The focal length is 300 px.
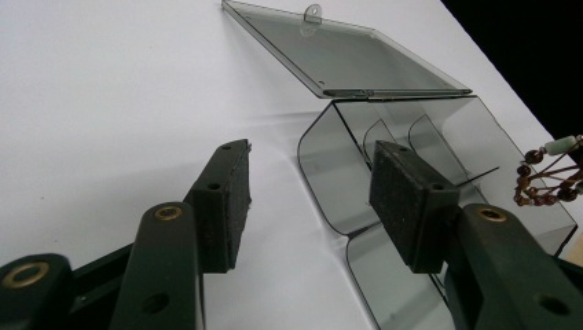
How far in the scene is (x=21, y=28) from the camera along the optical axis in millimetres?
135

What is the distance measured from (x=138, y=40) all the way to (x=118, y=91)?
39mm

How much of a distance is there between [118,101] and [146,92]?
0.014m

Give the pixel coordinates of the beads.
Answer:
(546, 180)

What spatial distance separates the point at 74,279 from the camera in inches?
2.38

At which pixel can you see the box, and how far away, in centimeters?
(330, 171), 15.3 centimeters

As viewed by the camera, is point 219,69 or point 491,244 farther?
point 219,69

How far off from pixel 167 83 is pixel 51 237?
0.297ft

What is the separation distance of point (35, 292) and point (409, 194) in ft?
0.275

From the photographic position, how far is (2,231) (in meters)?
0.098

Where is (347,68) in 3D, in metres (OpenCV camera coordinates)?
(0.037, -0.064, 0.197)

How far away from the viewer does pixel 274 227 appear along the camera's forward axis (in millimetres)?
148

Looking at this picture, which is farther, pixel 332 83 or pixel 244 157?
pixel 332 83

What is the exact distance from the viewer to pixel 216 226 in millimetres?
77

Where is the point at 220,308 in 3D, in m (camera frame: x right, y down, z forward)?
(-0.028, 0.057, 0.118)

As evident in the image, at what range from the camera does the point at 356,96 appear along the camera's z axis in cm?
15.8

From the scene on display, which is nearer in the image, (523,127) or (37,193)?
(37,193)

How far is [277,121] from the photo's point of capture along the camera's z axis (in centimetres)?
18.6

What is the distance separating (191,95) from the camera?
163 mm
